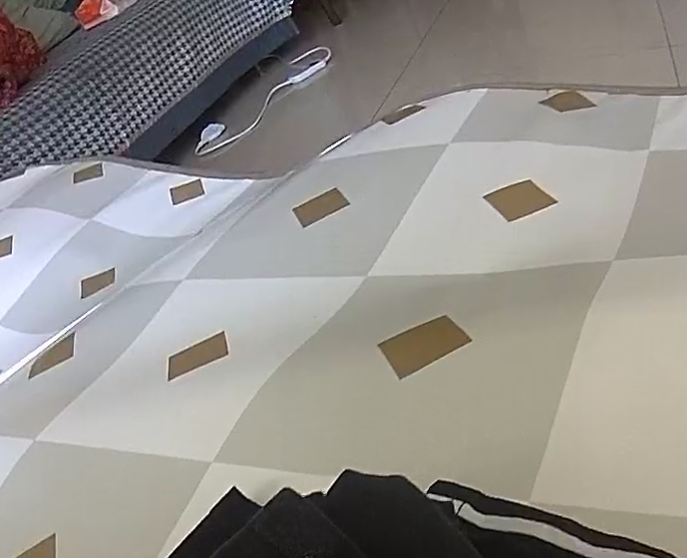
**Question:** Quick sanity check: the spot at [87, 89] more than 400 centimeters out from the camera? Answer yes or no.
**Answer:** No

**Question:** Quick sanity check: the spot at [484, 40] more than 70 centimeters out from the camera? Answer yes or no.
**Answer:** Yes

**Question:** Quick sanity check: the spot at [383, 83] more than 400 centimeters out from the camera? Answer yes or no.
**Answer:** No

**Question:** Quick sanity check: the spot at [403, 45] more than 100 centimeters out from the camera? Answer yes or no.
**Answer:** Yes

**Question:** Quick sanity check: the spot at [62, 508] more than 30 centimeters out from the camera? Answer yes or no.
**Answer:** Yes

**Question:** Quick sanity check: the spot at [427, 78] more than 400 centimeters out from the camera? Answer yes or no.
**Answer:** No

